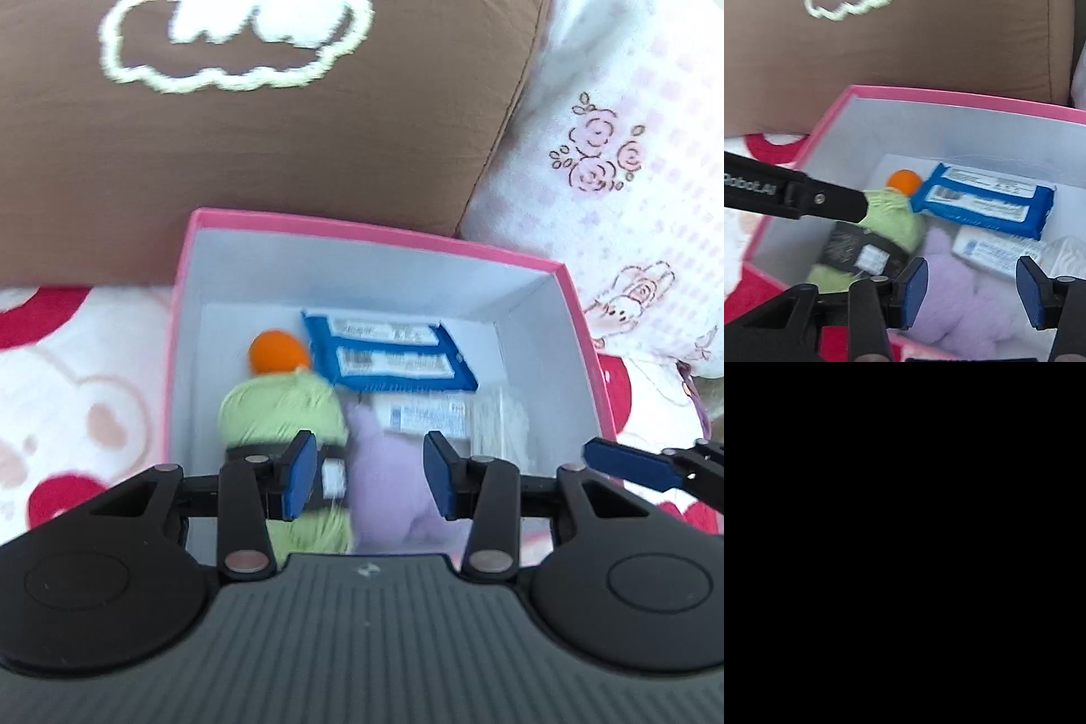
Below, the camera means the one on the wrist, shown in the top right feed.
Query: Now find how far the brown cushion at pixel (906,11) is from the orange ball at pixel (905,179). Report lengths in millimetres. Roughly is fine. Digits only.
Result: 162
Query: I'm trying to tell which is farther from the camera, the orange ball at pixel (905,179) or the green yarn skein at pixel (883,224).
Result: orange ball
Query: Which one is more distant from the lens: the blue wipes packet at pixel (983,200) or the purple plush at pixel (969,311)?
Result: blue wipes packet
